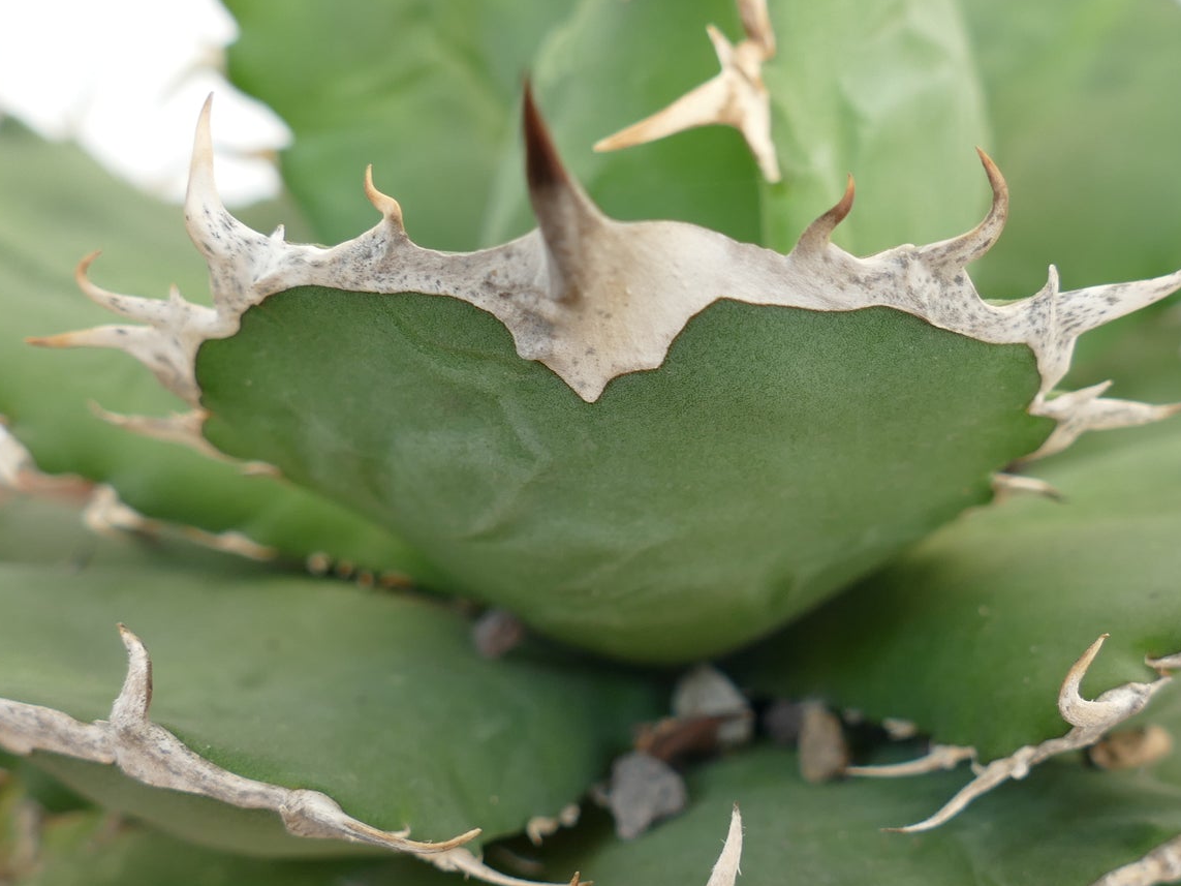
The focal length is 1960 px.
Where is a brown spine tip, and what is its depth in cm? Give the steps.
Pixel: (556, 204)
Endpoints: (525, 82), (579, 293)
Apparent size = sqrt((579 - 525)^2 + (293 - 82)^2) = 218 px
True size ≈ 1.4 cm
Depth = focal length * true size / apparent size = 1960 * 1.4 / 218 = 12.6 cm
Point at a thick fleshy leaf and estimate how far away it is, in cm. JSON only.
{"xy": [870, 884], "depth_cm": 15.2}
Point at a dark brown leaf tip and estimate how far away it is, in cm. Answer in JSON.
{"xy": [539, 150], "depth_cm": 12.6}
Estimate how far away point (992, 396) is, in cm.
15.0
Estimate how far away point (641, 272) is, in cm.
13.4
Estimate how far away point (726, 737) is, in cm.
19.3
